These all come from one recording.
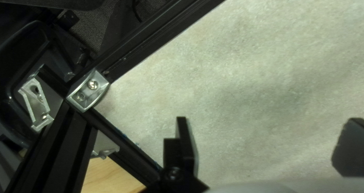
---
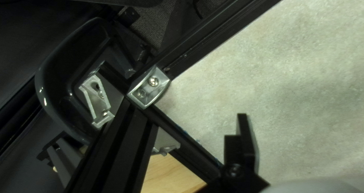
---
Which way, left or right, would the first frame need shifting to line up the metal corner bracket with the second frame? Right.
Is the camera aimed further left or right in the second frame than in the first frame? Left.
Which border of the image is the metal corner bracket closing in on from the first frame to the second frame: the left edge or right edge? Right edge.
